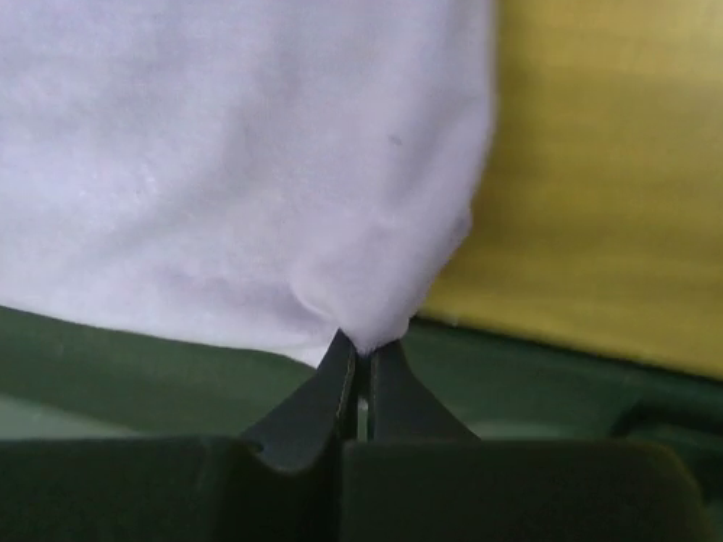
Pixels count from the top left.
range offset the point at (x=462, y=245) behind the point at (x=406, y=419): 0.064 m
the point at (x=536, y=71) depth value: 0.113 m
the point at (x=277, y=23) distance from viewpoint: 0.118 m
